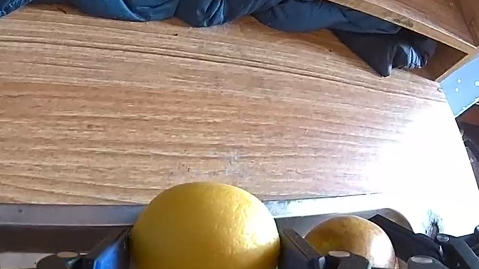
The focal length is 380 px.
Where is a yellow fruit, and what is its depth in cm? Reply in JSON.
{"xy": [204, 243], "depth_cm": 12.4}
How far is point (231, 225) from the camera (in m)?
0.127
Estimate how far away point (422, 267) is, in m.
0.086
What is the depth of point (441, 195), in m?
0.288
